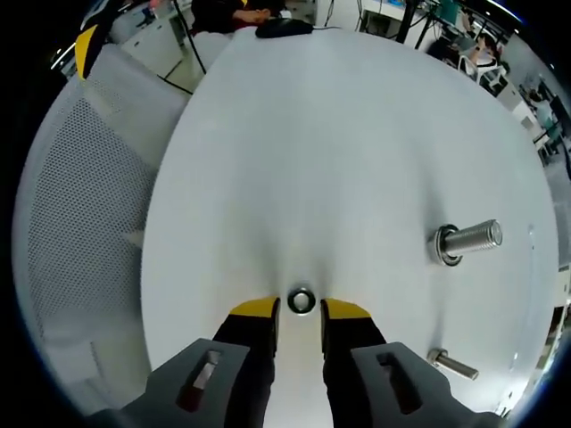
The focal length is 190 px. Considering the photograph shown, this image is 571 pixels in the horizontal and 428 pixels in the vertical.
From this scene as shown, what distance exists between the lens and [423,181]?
0.467 ft

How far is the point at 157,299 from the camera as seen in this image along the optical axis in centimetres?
12.1

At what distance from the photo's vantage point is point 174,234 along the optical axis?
135mm

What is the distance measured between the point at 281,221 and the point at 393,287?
0.321ft

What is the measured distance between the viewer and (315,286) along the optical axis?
0.123m

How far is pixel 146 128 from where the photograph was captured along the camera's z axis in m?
0.154

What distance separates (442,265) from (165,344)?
25.2 centimetres

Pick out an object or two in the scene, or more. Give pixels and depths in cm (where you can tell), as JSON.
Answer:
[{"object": "washer", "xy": [302, 300], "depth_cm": 12.0}, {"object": "small bolt", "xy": [451, 363]}, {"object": "large bolt", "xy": [467, 239]}]

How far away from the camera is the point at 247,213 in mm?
138

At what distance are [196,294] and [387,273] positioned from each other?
0.144 meters

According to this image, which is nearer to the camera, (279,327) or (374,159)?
(279,327)

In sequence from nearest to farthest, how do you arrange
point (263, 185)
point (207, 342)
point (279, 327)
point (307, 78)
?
point (207, 342) < point (279, 327) < point (263, 185) < point (307, 78)

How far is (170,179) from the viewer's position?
0.149 metres

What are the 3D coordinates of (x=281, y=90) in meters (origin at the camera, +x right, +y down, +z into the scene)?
(-0.011, -0.140, 0.173)

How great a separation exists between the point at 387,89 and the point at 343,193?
170 millimetres

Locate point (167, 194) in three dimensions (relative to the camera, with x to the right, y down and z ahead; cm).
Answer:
(-11.3, -2.2, 14.4)

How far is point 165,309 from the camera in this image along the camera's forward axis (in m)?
0.119

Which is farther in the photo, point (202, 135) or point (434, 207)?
point (202, 135)
